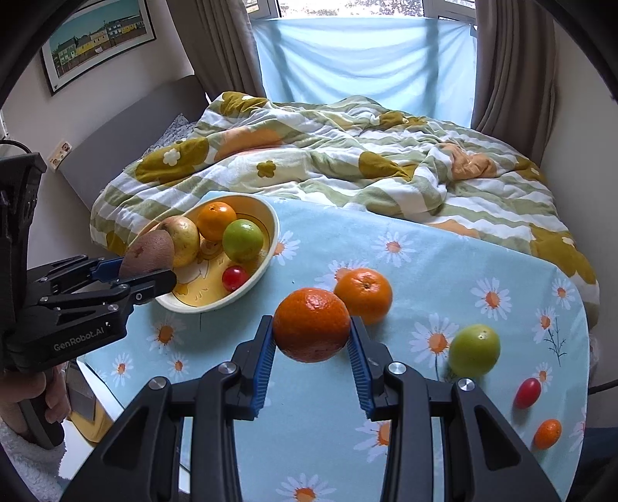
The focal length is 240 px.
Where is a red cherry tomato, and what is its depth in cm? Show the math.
Position in the image: (234, 278)
Edges: (223, 286), (244, 269)
Size in pixels = sqrt((244 - 223)**2 + (286 - 269)**2) = 27 px
Actual size ~ 3.1 cm
Distance from the camera = focal length * actual size / size in pixels = 240 * 3.1 / 27 = 27.6 cm
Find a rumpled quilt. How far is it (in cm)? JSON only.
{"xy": [347, 154], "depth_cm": 67.7}
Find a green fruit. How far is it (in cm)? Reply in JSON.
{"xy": [474, 349], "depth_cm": 15.9}
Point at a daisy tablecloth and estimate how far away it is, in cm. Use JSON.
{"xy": [443, 270], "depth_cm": 25.8}
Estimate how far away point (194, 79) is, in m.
1.09
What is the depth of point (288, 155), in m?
0.72
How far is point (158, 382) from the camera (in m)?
0.07
